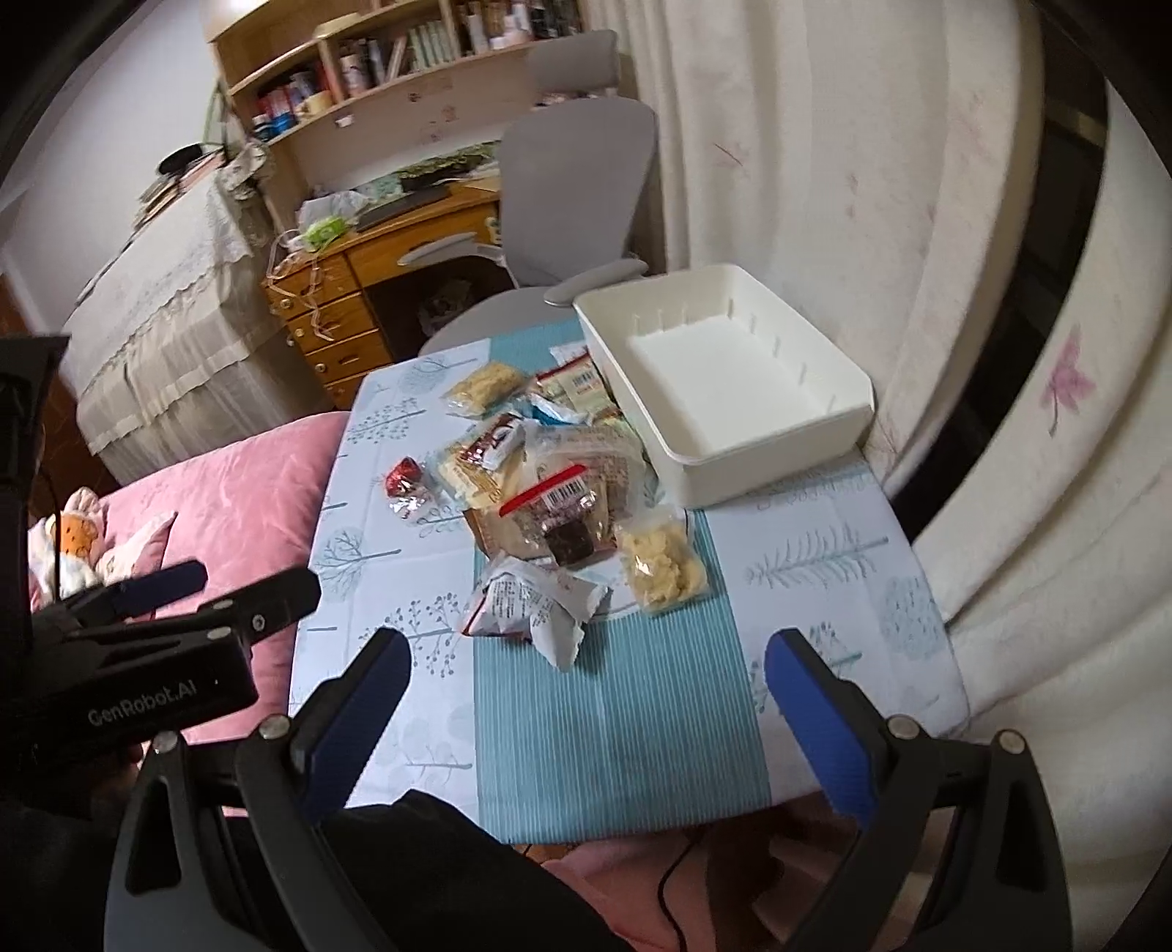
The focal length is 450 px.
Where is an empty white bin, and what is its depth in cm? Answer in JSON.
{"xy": [726, 389], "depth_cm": 52.8}
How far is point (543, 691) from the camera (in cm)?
35.6
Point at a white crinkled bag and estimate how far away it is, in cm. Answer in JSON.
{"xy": [532, 601], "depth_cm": 34.5}
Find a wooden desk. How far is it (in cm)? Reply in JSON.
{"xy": [352, 286], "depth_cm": 115.4}
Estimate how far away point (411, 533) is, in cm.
47.2
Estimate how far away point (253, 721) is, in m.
0.48
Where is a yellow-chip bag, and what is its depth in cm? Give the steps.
Pixel: (660, 561)
Edge pixels: (622, 573), (691, 545)
Size in the image = sqrt((691 - 622)^2 + (573 - 545)^2) = 74 px
True size ≈ 6.6 cm
Depth = focal length * true size / size in the image = 450 * 6.6 / 74 = 40.1 cm
